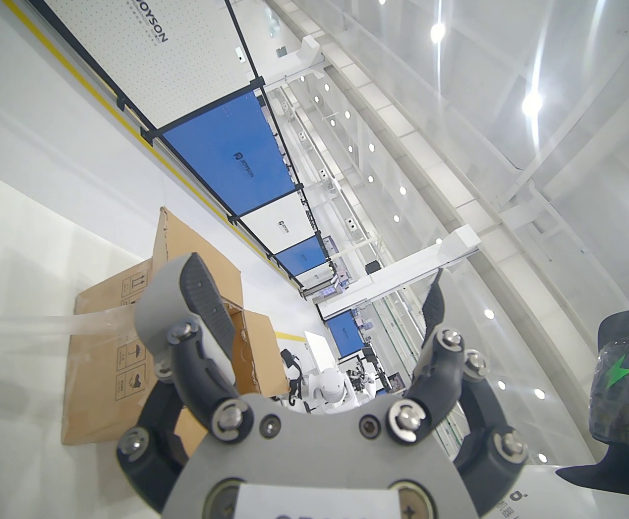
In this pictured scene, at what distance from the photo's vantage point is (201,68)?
184.5 centimetres

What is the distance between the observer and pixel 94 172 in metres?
1.341

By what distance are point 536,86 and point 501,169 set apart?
5.006ft

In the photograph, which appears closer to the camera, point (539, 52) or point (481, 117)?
point (539, 52)

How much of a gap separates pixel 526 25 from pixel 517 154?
197.4 cm

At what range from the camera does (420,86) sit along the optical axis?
526.9cm

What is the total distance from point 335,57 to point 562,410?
10708 mm

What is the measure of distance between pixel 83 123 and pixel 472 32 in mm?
5588

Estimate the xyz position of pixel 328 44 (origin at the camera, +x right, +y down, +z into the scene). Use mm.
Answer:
(407, -6691, 7054)

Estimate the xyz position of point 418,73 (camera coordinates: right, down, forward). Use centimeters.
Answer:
(236.3, -428.6, 517.3)

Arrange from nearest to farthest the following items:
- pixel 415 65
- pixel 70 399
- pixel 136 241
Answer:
pixel 70 399, pixel 136 241, pixel 415 65

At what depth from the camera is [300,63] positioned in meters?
6.797

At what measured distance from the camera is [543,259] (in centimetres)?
431.9

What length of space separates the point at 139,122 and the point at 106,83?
339mm

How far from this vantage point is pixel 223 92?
205.2 cm

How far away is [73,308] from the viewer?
1.273ft

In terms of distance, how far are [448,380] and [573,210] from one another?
558.4 centimetres

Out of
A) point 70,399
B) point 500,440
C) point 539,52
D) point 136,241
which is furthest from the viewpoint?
point 539,52

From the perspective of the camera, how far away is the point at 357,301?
6260 mm

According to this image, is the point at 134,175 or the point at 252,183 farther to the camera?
the point at 252,183

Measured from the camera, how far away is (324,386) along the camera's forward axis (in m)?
0.680

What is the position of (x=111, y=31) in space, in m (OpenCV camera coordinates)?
(-1.381, -1.539, 1.457)

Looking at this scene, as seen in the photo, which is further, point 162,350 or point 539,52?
point 539,52
